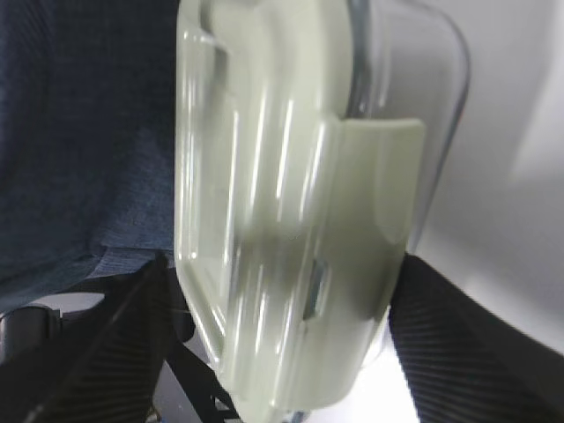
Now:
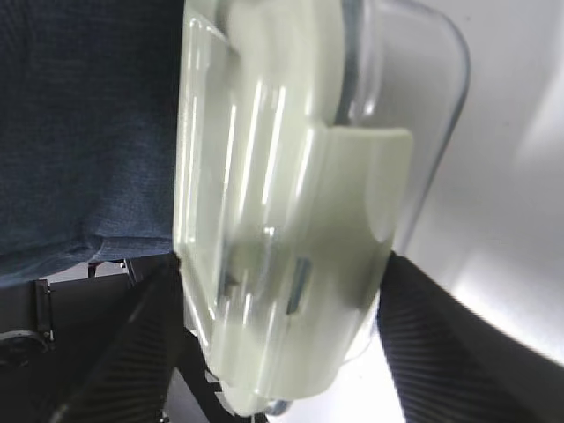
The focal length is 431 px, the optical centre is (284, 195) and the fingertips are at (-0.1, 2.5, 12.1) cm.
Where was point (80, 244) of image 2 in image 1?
[85, 253]
